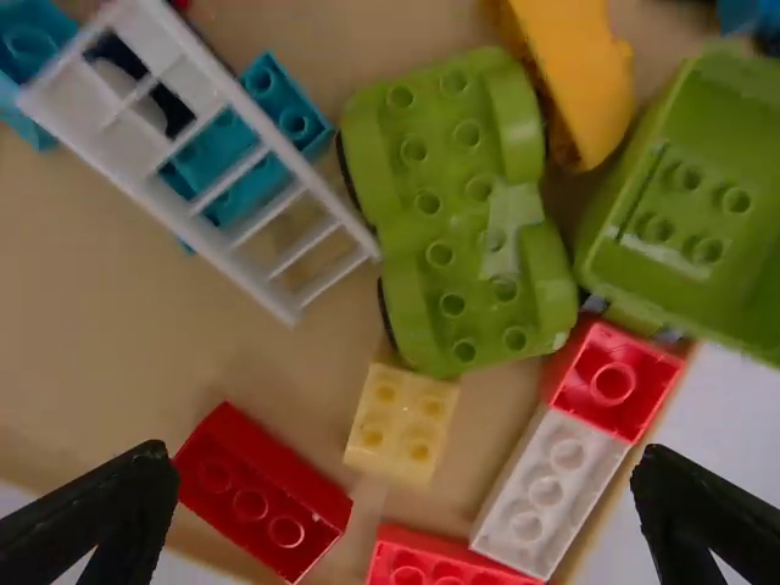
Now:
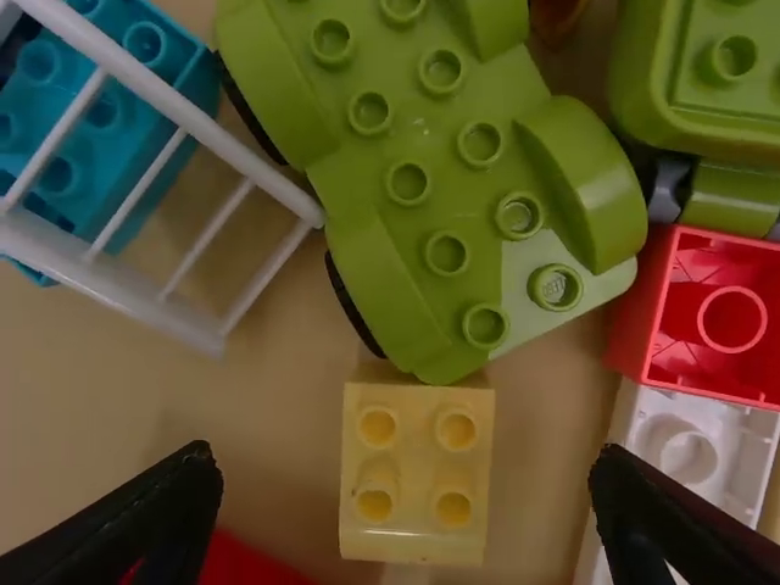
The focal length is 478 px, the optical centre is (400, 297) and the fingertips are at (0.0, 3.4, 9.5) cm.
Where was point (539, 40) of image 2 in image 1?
[549, 176]
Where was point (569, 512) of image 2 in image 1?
[488, 472]
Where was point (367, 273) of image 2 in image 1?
[400, 300]
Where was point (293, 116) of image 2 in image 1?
[377, 192]
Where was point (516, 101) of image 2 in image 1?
[522, 217]
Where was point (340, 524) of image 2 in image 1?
[348, 443]
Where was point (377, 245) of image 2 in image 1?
[411, 285]
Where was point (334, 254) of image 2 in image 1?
[383, 282]
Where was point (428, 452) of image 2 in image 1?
[411, 416]
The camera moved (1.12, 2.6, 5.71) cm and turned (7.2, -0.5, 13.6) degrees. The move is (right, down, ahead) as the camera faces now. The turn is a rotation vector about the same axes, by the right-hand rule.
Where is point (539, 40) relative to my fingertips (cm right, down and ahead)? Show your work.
Same point in image 1: (549, 176)
Lens distortion: small
Corrected for the turn = (549, 176) rotated by (-7.2, 0.5, -13.6) degrees = (525, 206)
Disparity in y = 206 − 40 = 166 px
Pixels from centre = 206 − 297 = -91 px
Depth = (focal length × move down − pixels from centre × move ahead) / disparity = (478 × 2.6 − (-91) × 5.71) / 166 = (1242.8 − (-519.61)) / 166 = 1762.41 / 166 = 10.6 cm
Right of the camera = (x − centre x) × depth / focal length = (539 − 400) × 10.6 / 478 = 3.1 cm
Down from the camera = (y − centre y) × depth / focal length = (40 − 297) × 10.6 / 478 = -5.7 cm
From the fingertips = (right, down, depth) − fingertips = (3.1, -5.7, 10.6) − (0.0, 3.4, 9.5) = (3.1, -9.1, 1.1) cm
Between the fingers? no
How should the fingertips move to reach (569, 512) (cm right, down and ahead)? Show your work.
Same point in image 1: (488, 472)
Lens distortion: small, but there's too little parallax to triangulate reliably
Estimated depth ≈ 12.0 cm
Right of the camera = (x − centre x) × depth / focal length = (569 − 400) × 12.0 / 478 = 4.2 cm
Down from the camera = (y − centre y) × depth / focal length = (512 − 297) × 12.0 / 478 = 5.4 cm
From the fingertips = (right, down, depth) − fingertips = (4.2, 5.4, 12.0) − (0.0, 3.4, 9.5) = (4.2, 2.0, 2.5) cm
Between the fingers? no
